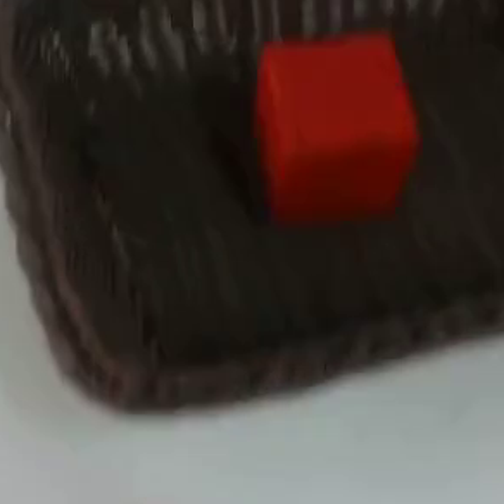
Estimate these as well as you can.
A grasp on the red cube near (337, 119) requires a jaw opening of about 5.7 cm.
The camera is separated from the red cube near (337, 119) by 37.9 cm.
